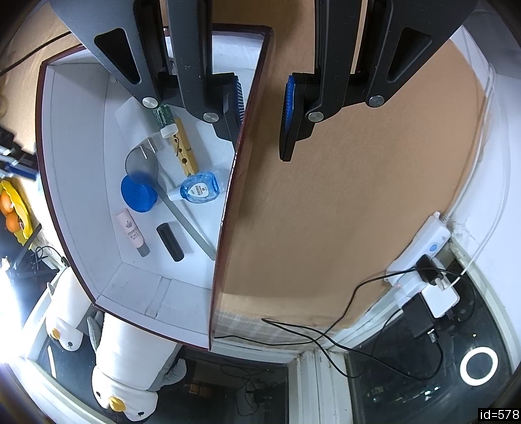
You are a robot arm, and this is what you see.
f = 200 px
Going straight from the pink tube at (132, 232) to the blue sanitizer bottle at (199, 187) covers 12.8 centimeters.
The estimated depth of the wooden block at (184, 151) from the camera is 17.6 centimeters.
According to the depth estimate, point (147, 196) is 19.7 centimeters from the camera.
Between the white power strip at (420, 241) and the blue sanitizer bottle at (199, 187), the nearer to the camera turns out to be the blue sanitizer bottle.
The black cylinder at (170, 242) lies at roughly 22.9 centimeters from the camera.
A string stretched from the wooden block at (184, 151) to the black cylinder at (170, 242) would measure 11.9 centimeters.
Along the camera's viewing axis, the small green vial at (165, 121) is 15.0 centimeters out.
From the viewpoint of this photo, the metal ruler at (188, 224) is 23.0 centimeters away.
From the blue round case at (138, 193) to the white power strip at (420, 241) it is 37.1 centimeters.
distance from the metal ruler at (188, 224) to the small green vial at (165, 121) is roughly 12.5 centimeters
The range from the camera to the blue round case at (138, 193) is 19.6 centimeters.
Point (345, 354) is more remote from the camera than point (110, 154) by 19.4 centimeters.
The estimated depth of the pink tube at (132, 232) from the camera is 22.2 centimeters.
